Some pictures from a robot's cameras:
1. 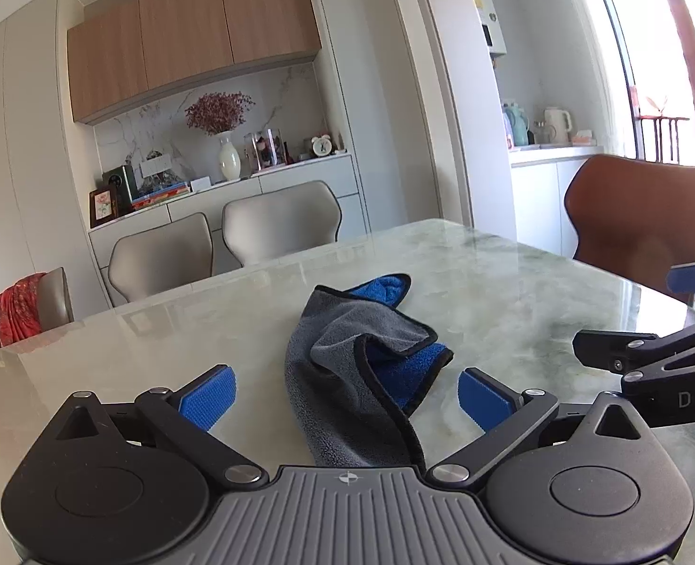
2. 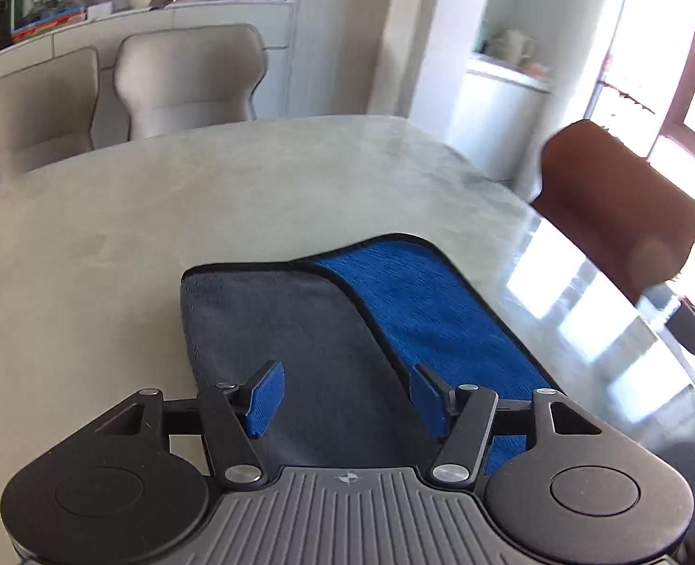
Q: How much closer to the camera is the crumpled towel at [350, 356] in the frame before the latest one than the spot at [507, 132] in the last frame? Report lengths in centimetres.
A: 157.2
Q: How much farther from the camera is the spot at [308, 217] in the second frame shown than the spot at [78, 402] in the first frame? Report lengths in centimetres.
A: 27.9
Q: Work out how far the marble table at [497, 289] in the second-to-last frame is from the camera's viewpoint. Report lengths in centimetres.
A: 42.7
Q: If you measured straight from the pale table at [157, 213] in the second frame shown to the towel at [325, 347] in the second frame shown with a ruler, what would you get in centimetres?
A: 23.2
